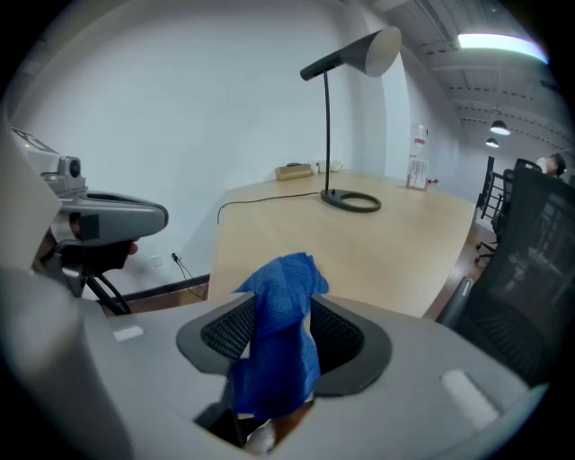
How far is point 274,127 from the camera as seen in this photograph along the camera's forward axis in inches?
32.46

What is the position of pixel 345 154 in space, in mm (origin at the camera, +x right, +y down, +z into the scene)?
(549, -680, 1102)

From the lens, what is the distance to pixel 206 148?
0.736 m

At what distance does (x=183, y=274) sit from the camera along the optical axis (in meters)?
1.026

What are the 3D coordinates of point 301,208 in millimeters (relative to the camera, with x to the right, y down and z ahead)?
(49, -59, 421)

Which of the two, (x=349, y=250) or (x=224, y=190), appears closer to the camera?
(x=349, y=250)

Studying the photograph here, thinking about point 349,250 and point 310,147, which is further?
point 310,147

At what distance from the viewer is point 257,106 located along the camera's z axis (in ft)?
2.373

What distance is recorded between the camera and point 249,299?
0.095 metres

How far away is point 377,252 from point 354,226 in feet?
0.309

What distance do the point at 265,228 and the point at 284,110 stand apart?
0.953 meters

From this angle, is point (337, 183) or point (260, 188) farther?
point (260, 188)

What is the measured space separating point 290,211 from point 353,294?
0.299 meters

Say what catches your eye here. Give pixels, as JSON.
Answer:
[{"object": "cloth", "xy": [283, 296]}]

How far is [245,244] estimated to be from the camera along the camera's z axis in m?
0.284

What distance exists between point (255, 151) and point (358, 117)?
1.031 meters

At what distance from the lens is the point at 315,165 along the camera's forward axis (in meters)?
0.955

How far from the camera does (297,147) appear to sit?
37.17 inches
